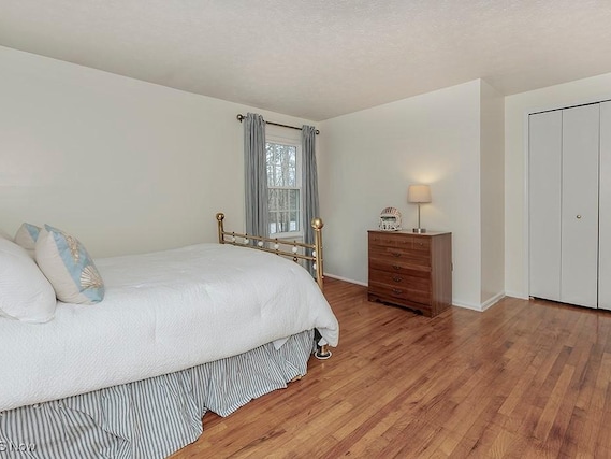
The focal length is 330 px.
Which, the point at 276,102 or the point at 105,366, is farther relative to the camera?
the point at 276,102

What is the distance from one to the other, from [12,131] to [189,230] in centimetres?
167

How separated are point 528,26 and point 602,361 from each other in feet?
8.00

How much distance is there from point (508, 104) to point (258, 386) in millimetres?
4054

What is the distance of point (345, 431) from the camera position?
169cm

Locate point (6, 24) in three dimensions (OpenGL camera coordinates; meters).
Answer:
(-2.05, 1.41, -2.40)

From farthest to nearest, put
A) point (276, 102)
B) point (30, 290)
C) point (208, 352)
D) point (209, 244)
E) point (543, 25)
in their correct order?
point (276, 102) > point (209, 244) > point (543, 25) > point (208, 352) > point (30, 290)

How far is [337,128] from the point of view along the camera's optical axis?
490 cm

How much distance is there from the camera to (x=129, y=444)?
5.11 ft

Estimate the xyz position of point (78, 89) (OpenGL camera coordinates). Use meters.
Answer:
(-2.01, 1.24, -3.08)

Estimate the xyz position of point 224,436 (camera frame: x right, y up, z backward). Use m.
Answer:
(-0.40, -1.04, -1.69)

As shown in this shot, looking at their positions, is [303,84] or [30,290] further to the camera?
[303,84]

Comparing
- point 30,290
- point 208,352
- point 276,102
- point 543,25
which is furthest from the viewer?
point 276,102

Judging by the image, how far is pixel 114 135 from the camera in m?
3.27

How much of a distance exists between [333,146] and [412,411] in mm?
3888

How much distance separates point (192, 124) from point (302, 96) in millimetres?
1278

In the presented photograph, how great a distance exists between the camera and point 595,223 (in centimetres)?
334

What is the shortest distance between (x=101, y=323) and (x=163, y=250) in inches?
74.1

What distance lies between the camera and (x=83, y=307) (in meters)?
1.51

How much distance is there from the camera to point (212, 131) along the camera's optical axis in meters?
3.95

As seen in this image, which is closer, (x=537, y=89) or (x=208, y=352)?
(x=208, y=352)

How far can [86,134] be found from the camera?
3126 mm

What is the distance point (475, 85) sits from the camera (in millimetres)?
3355
